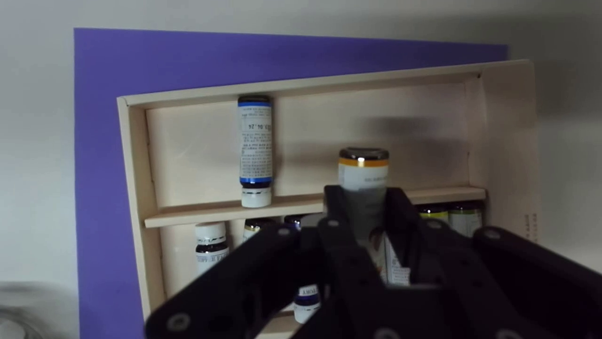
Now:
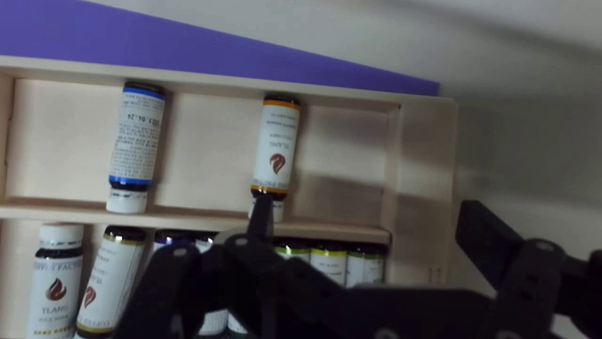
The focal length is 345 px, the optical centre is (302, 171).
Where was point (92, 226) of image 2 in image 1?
[229, 222]
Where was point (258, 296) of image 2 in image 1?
on the gripper
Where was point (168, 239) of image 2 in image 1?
[297, 222]
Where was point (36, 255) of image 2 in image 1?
[197, 251]
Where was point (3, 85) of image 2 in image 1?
[139, 118]
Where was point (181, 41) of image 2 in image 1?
[271, 51]
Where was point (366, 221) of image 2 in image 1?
[457, 182]
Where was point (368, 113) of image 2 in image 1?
[446, 85]
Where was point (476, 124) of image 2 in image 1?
[547, 76]
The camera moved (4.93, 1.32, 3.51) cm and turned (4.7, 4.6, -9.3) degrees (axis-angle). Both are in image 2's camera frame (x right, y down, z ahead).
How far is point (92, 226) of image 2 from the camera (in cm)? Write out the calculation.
Match in image 1: (229, 222)
Lens distortion: small
With the camera's turn undone = (229, 222) rotated by (-4.7, -4.6, 9.3) degrees = (188, 237)
Shift in x = 188 - 92 = 96 px
Pixels from centre = 188 - 302 = -114 px
Depth = (focal length · move right - pixels from centre · move ahead) / shift = (345 · 4.93 - (-114) · 3.51) / 96 = (1700.85 - (-400.14)) / 96 = 2100.99 / 96 = 21.9 cm
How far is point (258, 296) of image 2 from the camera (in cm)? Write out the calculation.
Match in image 1: it moves with the camera, so can't triangulate
Estimated depth ≈ 9.9 cm
